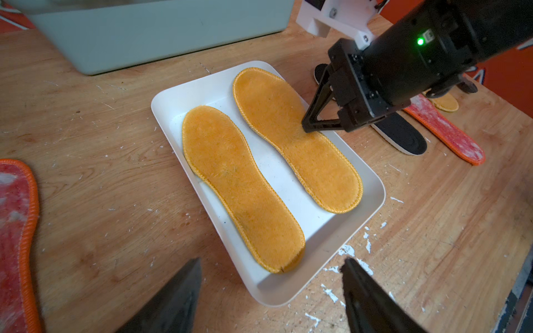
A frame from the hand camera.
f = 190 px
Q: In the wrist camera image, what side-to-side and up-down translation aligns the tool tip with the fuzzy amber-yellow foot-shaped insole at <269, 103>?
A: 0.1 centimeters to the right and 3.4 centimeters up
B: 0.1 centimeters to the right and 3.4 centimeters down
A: A
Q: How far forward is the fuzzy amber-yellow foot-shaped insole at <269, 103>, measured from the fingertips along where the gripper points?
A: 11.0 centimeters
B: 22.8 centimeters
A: B
